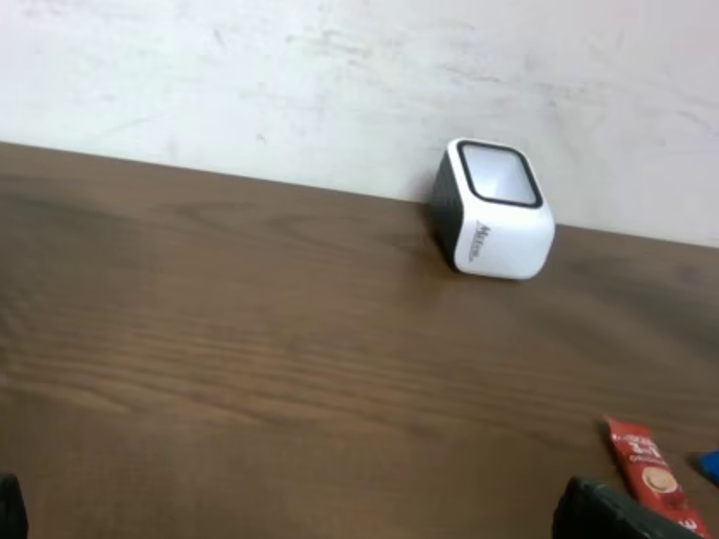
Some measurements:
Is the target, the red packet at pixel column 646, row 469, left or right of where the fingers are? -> right
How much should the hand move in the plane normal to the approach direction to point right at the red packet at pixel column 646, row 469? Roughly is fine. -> 21 centimeters to the right, then 15 centimeters down
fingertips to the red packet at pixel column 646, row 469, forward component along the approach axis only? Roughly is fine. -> 18 centimeters
